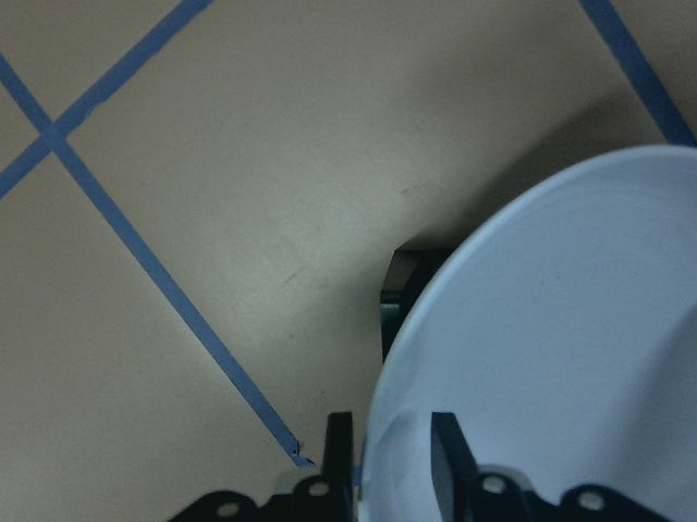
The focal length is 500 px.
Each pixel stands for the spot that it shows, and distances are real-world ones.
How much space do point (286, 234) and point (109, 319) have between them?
111 mm

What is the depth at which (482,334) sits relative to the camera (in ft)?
0.725

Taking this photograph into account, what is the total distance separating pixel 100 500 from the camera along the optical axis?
0.979 ft

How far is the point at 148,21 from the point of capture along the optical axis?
235mm

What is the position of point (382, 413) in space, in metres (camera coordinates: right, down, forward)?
(0.011, 0.051, 0.170)

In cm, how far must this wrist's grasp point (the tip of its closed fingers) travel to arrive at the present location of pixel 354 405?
10.4

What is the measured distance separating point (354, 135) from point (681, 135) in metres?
0.140

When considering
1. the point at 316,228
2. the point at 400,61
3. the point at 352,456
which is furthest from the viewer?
the point at 316,228

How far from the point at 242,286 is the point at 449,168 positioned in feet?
0.386

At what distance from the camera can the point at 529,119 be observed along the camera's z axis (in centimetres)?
22.1

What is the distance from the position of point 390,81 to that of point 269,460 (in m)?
0.206

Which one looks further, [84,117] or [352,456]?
[84,117]

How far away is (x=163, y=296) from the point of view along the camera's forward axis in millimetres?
265

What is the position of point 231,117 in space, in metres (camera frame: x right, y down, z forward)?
(-0.057, -0.069, 0.240)

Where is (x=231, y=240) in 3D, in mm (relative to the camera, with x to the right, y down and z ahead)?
(-60, -11, 253)

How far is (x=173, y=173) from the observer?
9.82 inches

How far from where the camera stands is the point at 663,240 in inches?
8.62

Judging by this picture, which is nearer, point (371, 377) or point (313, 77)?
point (313, 77)

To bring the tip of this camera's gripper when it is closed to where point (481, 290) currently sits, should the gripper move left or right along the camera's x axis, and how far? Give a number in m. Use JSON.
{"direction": "right", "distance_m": 0.042}

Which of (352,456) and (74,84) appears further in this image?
(74,84)

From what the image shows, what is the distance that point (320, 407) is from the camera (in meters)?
0.265

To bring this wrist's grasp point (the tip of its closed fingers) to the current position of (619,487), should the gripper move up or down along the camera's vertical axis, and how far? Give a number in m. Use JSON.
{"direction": "down", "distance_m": 0.048}

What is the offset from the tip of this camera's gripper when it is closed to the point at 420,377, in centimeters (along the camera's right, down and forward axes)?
(1.7, -0.9, 5.2)

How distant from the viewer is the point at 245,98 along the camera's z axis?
23.7 cm

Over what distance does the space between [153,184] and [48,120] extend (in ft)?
0.204

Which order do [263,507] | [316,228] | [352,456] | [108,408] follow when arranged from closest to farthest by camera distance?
1. [263,507]
2. [352,456]
3. [316,228]
4. [108,408]

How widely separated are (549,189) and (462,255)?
0.043 m
